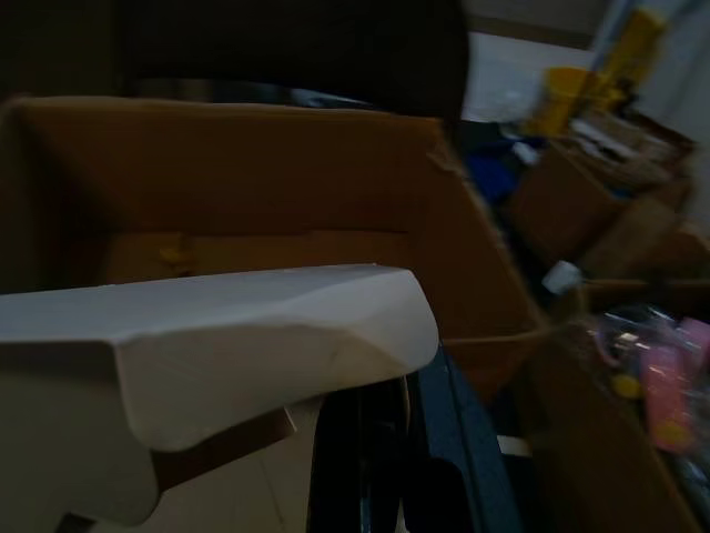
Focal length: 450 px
Q1. Give me the depth of the spot at (690, 396). (Unit: inches) Number only.
A1. 21.4

Q2. Range to the spot at (146, 420), in inches? Number only.
A2. 2.3

Q3. Distance of the spot at (119, 76) from the lens, in inches? Number only.
A3. 21.2

Q4. please estimate depth for the spot at (602, 167)
(Unit: inches) Number only.
A4. 40.0

Q5. distance from camera to the spot at (20, 369), in inches? Number only.
A5. 2.5

Q6. does the spot at (492, 463) sit closer to the lens than the spot at (452, 158) does
A6. Yes.

Q7. I need the actual distance from the spot at (492, 463) to the spot at (452, 158), not the on-screen one. (Unit: inches) Number only.
A7. 17.8

